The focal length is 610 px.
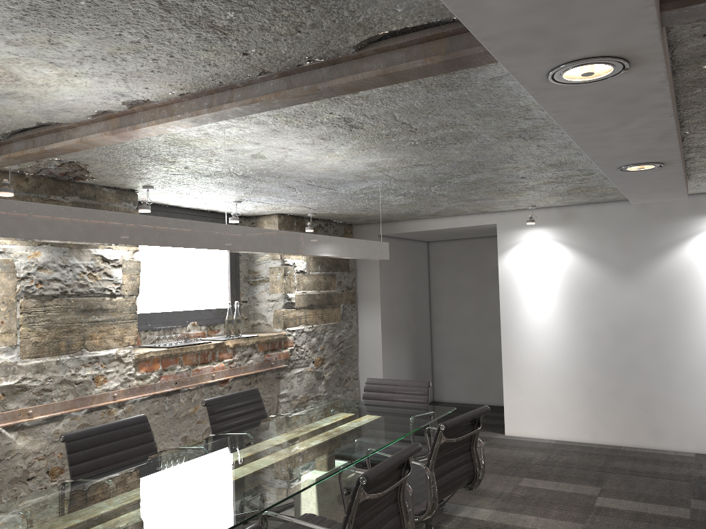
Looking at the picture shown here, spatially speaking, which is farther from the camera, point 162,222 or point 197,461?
point 197,461

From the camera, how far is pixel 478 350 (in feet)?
24.2

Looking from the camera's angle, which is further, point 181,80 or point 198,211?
point 198,211

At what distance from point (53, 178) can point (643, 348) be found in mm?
4745

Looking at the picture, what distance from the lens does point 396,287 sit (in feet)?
22.6

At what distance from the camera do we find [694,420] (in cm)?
507

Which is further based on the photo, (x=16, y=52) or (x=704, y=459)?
(x=704, y=459)

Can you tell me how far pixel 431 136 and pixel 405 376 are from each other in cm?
454

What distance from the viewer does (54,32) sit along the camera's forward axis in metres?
1.62

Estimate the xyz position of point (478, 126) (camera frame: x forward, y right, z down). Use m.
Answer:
(2.70, 0.55, -0.61)

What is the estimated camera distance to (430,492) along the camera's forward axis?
2710 millimetres

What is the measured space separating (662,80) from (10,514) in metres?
2.50

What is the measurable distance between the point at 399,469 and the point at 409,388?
5.26 ft

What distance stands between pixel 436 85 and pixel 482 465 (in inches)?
78.0

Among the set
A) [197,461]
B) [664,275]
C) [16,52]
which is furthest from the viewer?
[664,275]

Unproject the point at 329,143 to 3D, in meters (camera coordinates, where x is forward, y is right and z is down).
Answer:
(2.94, -0.11, -0.58)

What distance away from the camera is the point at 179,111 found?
2205 millimetres

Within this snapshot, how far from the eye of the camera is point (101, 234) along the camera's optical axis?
2.06 meters

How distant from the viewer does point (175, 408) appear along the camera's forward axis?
14.1 feet

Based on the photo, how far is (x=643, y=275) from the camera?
528 centimetres

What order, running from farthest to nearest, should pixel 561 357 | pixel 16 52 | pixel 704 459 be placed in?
1. pixel 561 357
2. pixel 704 459
3. pixel 16 52

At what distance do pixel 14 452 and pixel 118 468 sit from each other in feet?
3.58

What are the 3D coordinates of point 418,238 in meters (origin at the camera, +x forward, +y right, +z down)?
(7.23, 0.77, -0.31)
